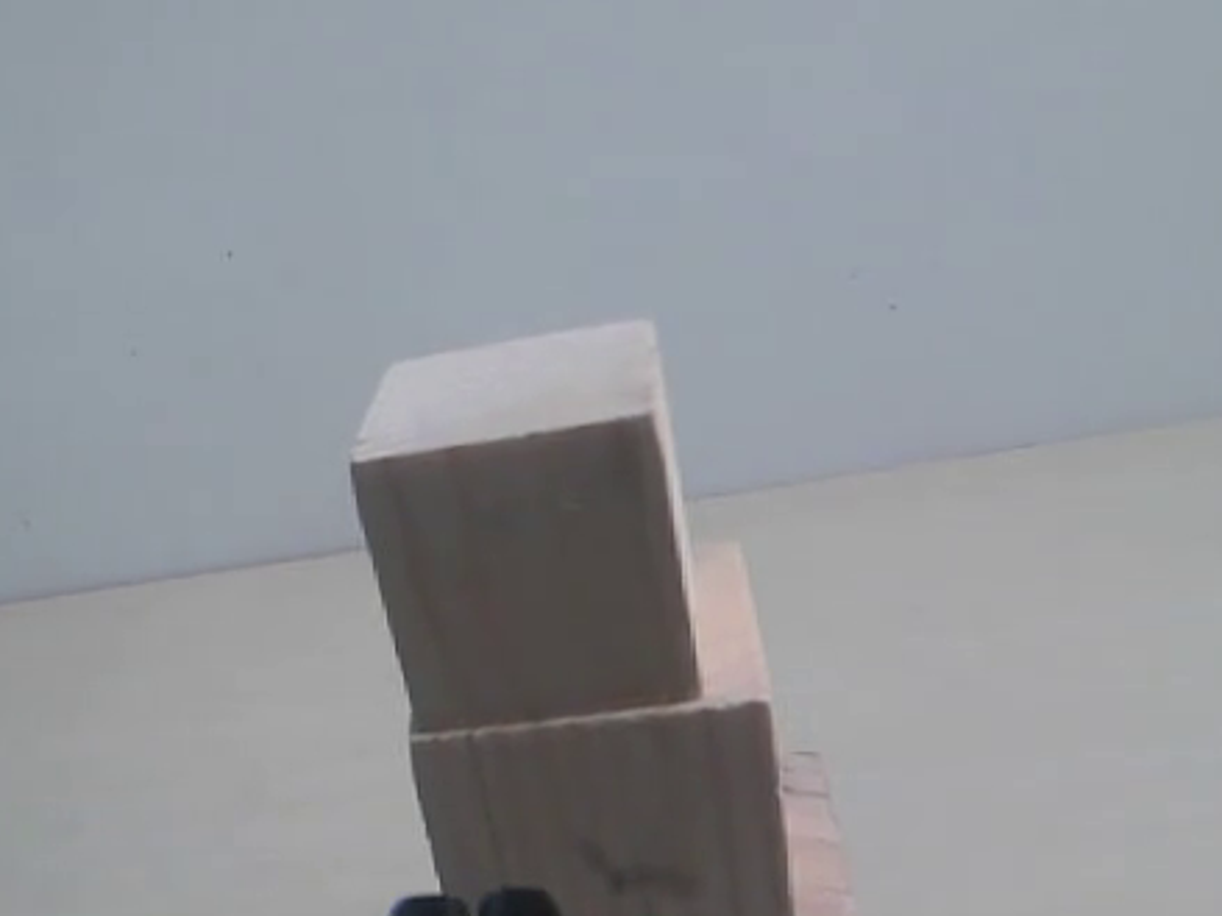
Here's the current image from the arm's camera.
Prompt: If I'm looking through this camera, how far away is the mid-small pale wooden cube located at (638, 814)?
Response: 18.3 centimetres

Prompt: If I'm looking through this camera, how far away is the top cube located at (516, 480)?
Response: 16.4 centimetres

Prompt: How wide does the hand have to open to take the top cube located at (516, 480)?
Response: 3.8 centimetres

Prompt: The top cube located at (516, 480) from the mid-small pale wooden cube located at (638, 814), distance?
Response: 5.0 centimetres

